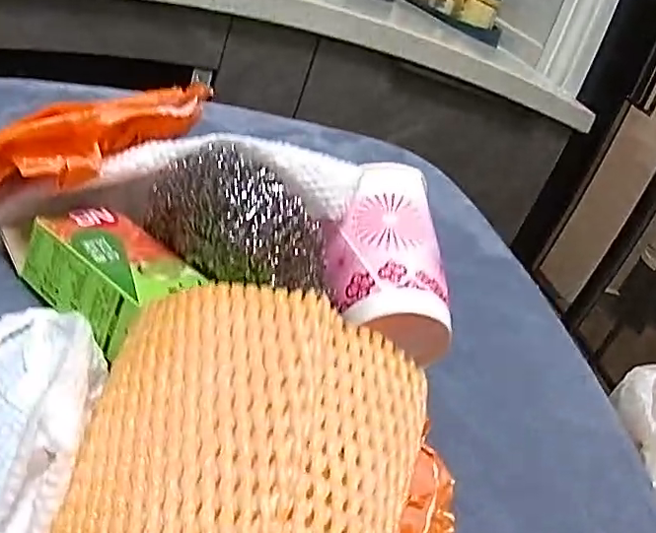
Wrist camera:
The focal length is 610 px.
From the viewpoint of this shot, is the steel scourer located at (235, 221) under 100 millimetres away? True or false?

false

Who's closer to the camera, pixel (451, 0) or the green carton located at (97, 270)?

green carton located at (97, 270)

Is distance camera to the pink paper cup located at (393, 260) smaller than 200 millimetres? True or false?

false

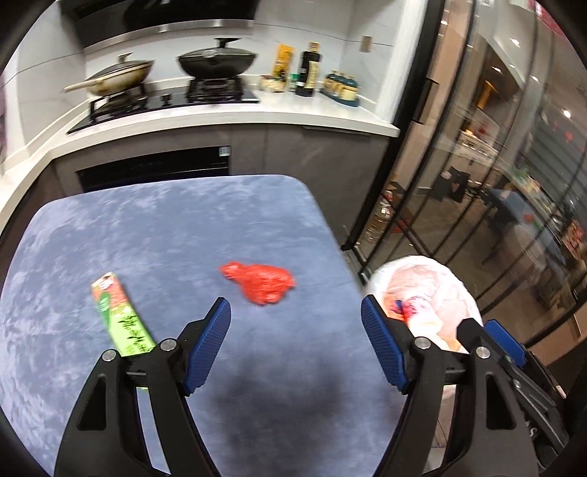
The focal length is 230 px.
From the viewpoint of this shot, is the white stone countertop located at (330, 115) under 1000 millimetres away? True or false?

true

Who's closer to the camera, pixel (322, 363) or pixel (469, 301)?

pixel (322, 363)

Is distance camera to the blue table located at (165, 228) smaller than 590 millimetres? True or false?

true

